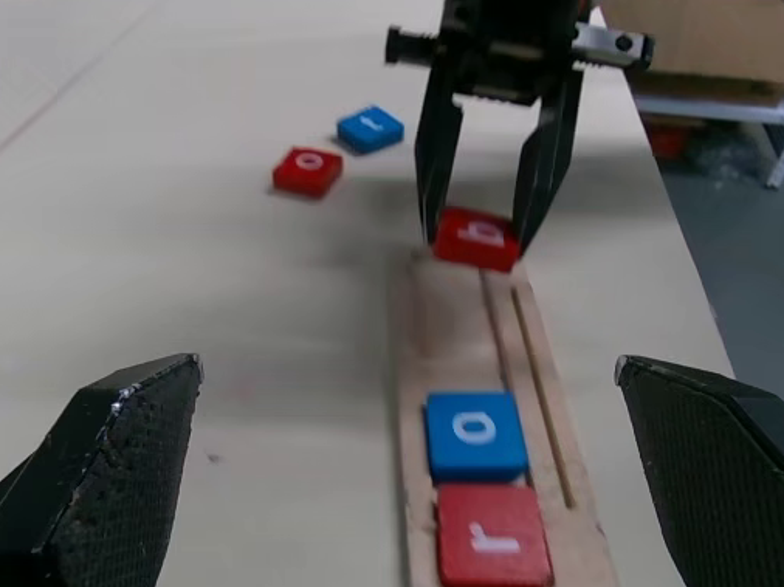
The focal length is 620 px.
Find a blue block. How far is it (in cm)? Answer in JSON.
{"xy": [476, 445], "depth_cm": 20.0}
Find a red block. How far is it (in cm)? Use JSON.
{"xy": [309, 171], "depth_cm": 32.4}
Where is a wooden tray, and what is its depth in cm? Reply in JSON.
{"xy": [467, 322], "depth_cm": 24.9}
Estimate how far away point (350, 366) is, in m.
0.236
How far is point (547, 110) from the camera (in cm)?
23.3
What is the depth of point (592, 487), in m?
0.200
